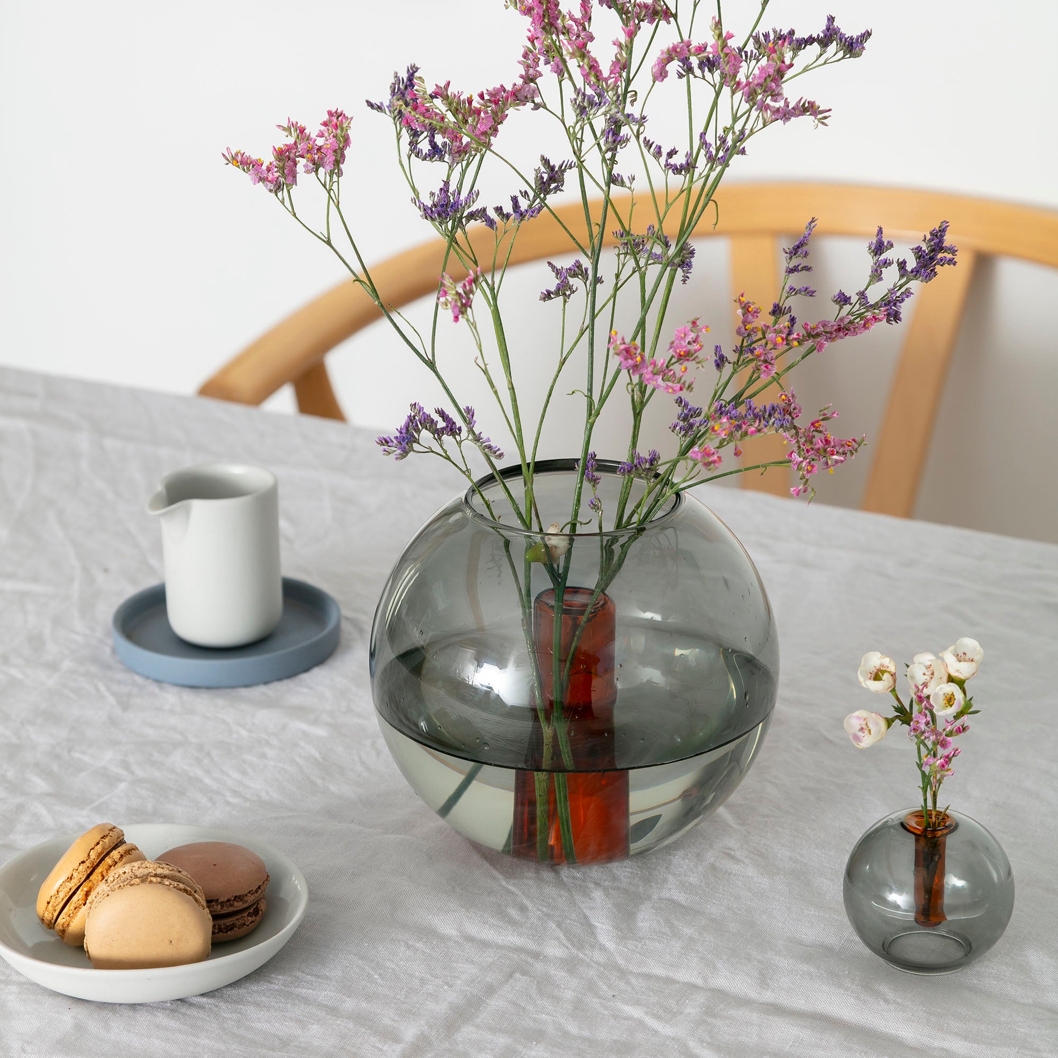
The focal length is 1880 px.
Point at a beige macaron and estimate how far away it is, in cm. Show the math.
Position in the image: (147, 918)
Endpoints: (84, 927), (207, 911)
Size in pixels = sqrt((207 - 84)^2 + (927 - 911)^2) = 124 px
Real size ≈ 4.4 cm
Distance = focal length * real size / size in pixels = 1880 * 4.4 / 124 = 66.7 cm
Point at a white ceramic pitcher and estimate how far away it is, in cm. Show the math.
Position in the image: (221, 552)
Endpoints: (212, 463), (227, 645)
Size in pixels = sqrt((227 - 212)^2 + (645 - 463)^2) = 183 px
Real size ≈ 8.9 cm
Distance = focal length * real size / size in pixels = 1880 * 8.9 / 183 = 91.4 cm
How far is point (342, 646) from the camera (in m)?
0.954
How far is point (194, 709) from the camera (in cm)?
88.6
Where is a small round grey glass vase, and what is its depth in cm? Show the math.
Position in the image: (929, 891)
Endpoints: (846, 876), (1011, 908)
Size in pixels = sqrt((1011 - 846)^2 + (908 - 876)^2) = 168 px
Real size ≈ 6.2 cm
Distance = focal length * real size / size in pixels = 1880 * 6.2 / 168 = 69.4 cm
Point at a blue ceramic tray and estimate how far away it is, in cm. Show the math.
Position in the image: (229, 663)
Endpoints: (115, 646), (337, 636)
Size in pixels = sqrt((337 - 115)^2 + (646 - 636)^2) = 222 px
Real size ≈ 11.0 cm
Distance = focal length * real size / size in pixels = 1880 * 11.0 / 222 = 93.2 cm
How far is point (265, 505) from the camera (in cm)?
91.5
